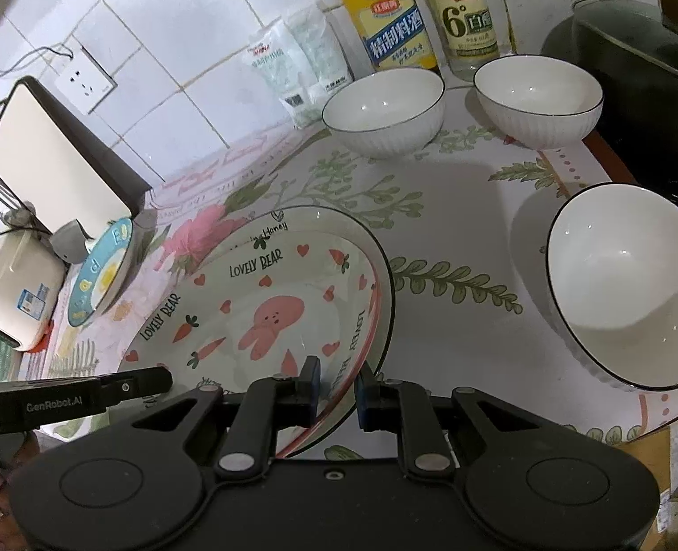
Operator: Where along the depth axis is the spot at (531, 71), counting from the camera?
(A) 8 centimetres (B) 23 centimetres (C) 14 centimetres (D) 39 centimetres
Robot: B
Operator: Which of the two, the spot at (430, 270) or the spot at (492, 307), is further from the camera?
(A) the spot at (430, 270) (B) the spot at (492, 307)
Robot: A
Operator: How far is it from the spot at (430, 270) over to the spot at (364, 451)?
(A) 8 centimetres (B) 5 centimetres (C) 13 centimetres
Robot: C
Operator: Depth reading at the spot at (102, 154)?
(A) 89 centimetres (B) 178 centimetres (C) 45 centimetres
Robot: C
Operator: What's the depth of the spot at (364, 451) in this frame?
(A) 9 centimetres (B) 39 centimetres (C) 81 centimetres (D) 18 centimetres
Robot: D
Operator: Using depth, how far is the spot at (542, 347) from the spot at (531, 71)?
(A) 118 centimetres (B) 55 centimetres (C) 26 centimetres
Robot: C
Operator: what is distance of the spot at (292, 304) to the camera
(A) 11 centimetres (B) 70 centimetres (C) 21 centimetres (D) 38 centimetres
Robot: C
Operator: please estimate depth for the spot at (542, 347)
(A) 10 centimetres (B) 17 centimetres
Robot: B
